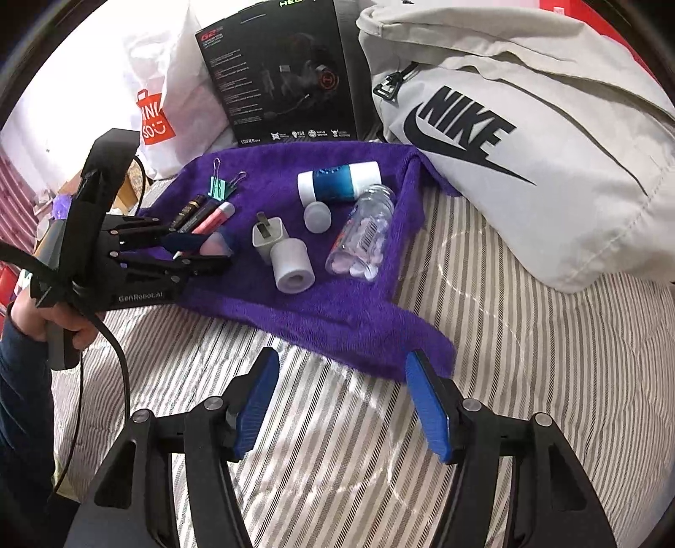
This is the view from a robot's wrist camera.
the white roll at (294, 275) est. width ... 0.027 m
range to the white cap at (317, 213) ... 0.210 m
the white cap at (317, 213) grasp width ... 0.023 m
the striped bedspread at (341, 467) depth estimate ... 0.131 m
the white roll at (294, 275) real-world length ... 0.042 m
